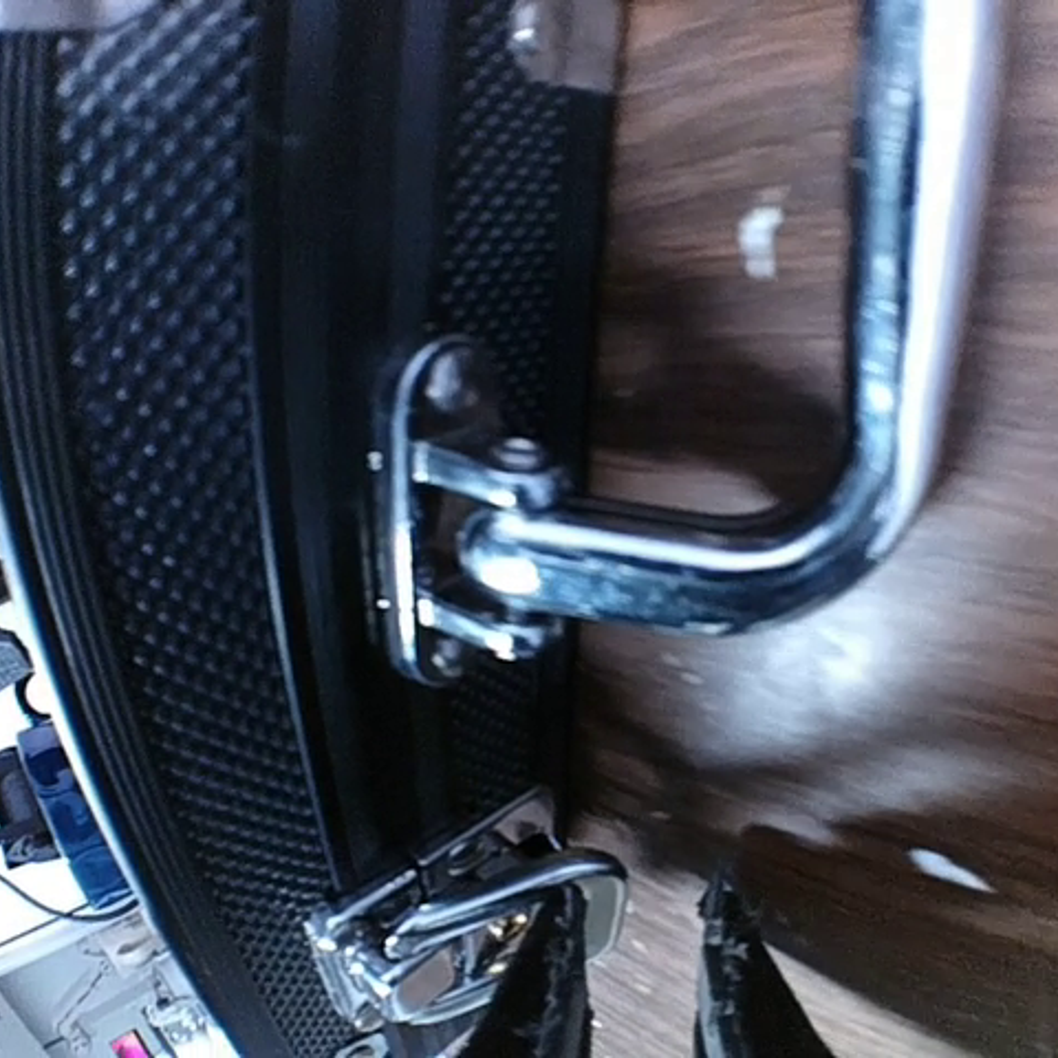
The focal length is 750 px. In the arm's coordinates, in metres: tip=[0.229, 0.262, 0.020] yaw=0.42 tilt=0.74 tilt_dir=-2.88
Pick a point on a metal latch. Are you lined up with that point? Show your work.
Metal latch: pixel (415, 948)
Going straight down, the gripper lands at: (687, 887)
Offset right in the picture ≈ -0.013 m
Offset up in the picture ≈ 0.006 m (measured parallel to the ground, though from here the point appears below the landing spot)
Picture right, in the arm's axes = (cos(yaw), sin(yaw)) = (cos(0.42), sin(0.42)) = (0.913, 0.408)
Picture up, in the arm's axes = (-sin(yaw), cos(yaw)) = (-0.408, 0.913)
Move = offset right × picture right + offset up × picture up = -0.013 × (0.913, 0.408) + 0.006 × (-0.408, 0.913) = (-0.014, 0.000) m
Goal = tip + move = (0.229, 0.262) + (-0.014, 0.000) = (0.215, 0.262) m
Distance to move = √((-0.014)² + 0.000²) = 0.014 m
Lined up (within 0.02 m)? 0.014 < 0.02, so yes
